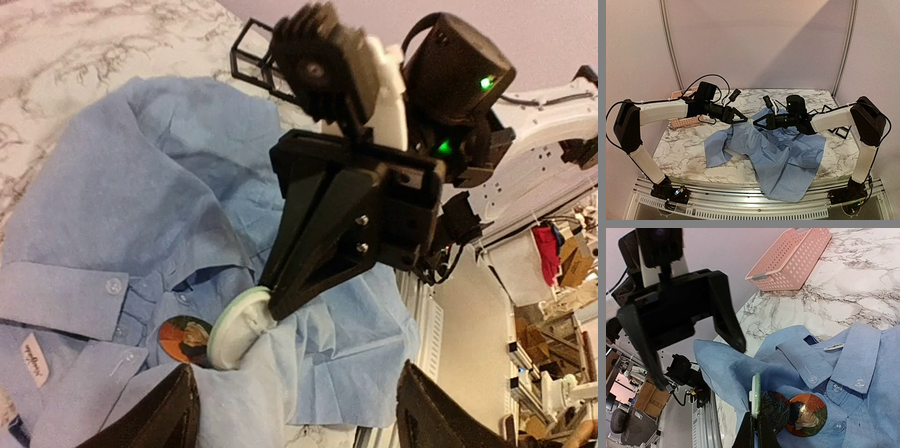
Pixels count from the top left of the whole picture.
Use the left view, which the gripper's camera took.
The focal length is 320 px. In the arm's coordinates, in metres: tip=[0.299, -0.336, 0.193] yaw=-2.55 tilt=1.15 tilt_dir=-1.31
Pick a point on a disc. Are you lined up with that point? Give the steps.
Disc: at (235, 329)
Going straight down, the gripper lands at: (254, 388)
Gap right in the image ≈ -0.008 m
Gap up in the image ≈ 0.024 m
Image right, in the arm's axes = (cos(yaw), sin(yaw)) = (cos(-2.55), sin(-2.55)) = (-0.830, -0.558)
Image up, in the arm's axes = (-sin(yaw), cos(yaw)) = (0.558, -0.830)
Move = gap right · image right + gap up · image up = -0.008 · (-0.830, -0.558) + 0.024 · (0.558, -0.830) = (0.020, -0.015) m
Target = tip + move = (0.299, -0.336) + (0.020, -0.015) = (0.319, -0.351) m
Length of the move = √(0.020² + (-0.015)²) = 0.025 m
Lined up (within 0.02 m)? 0.025 ≥ 0.02, so no
